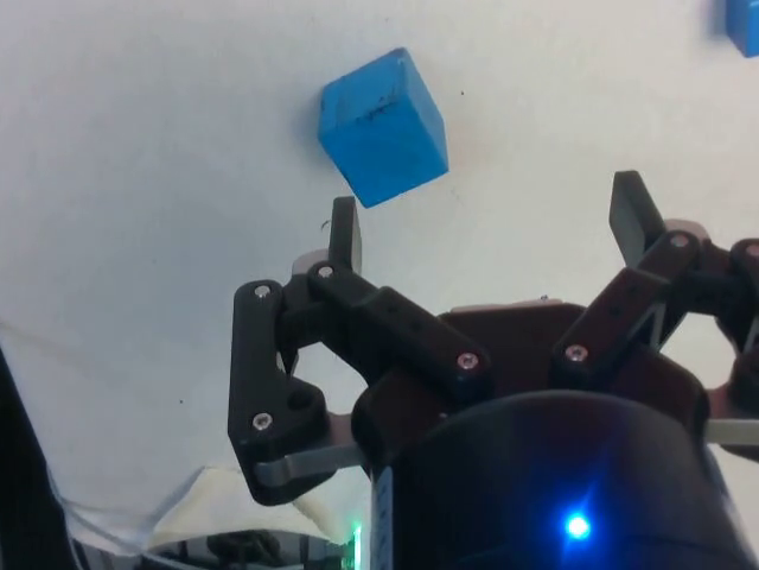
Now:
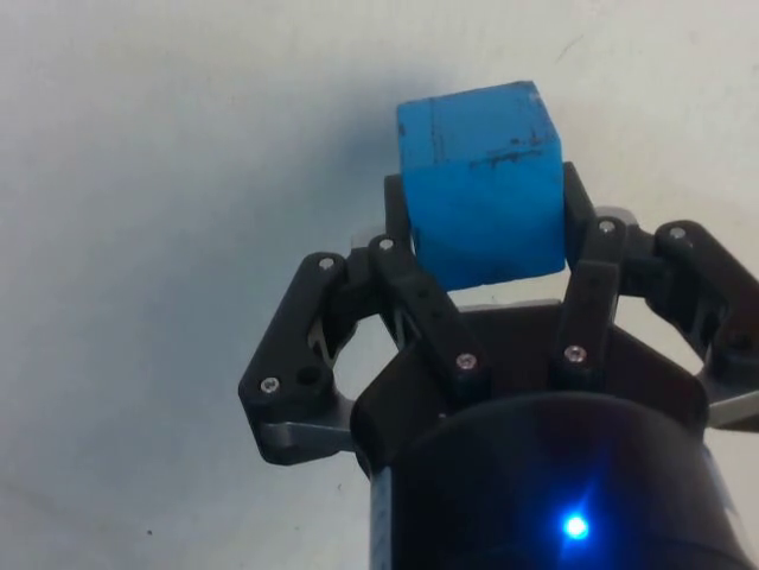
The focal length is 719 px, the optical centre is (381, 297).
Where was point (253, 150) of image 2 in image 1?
[224, 70]
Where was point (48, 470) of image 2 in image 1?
[88, 350]
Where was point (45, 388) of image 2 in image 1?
[77, 282]
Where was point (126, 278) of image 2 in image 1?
[131, 186]
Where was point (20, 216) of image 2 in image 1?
[36, 138]
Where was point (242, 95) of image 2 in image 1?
[209, 22]
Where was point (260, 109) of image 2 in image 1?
[226, 34]
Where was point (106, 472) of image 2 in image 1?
[136, 350]
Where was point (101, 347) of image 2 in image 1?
[118, 246]
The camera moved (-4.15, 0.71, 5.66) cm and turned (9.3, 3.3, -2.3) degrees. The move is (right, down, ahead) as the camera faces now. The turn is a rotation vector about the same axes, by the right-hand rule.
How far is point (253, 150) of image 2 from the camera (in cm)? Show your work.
In image 1: (224, 70)
Lens distortion: small
With the camera's turn undone = (224, 70) rotated by (-9.3, -3.3, 2.3) degrees = (194, 184)
Shift in x = 194 - 253 = -59 px
Pixels from centre = 194 - 381 = -187 px
Depth = (focal length * move right - pixels from centre * move ahead) / shift = (719 * (-4.15) - (-187) * 5.66) / (-59) = (-2983.85 - (-1058.42)) / (-59) = -1925.43 / (-59) = 32.6 cm
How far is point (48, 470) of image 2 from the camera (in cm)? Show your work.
In image 1: (88, 350)
Lens distortion: small
With the camera's turn undone = (88, 350) rotated by (-9.3, -3.3, 2.3) degrees = (26, 459)
Shift in x = 26 - 48 = -22 px
Pixels from centre = 26 - 381 = -355 px
Depth = (focal length * move right - pixels from centre * move ahead) / shift = (719 * (-4.15) - (-355) * 5.66) / (-22) = (-2983.85 - (-2009.3)) / (-22) = -974.55 / (-22) = 44.3 cm
